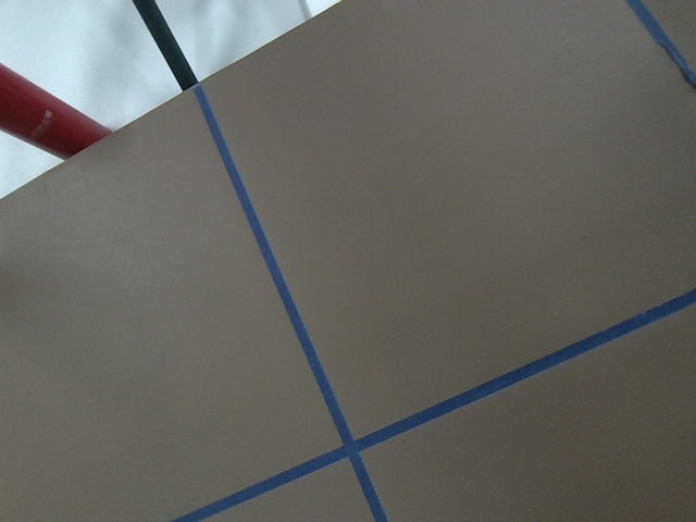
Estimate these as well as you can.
From the lens, point <438, 223> is about forty-six centimetres away.
The z-distance from the camera to point <157, 75> is sixty-seven centimetres.
From the lens, point <270, 289> is about forty-nine centimetres away.
The camera's distance to point <450, 302> comes out to forty-five centimetres.
Point <621, 328> has a depth from the camera of forty-one centimetres.
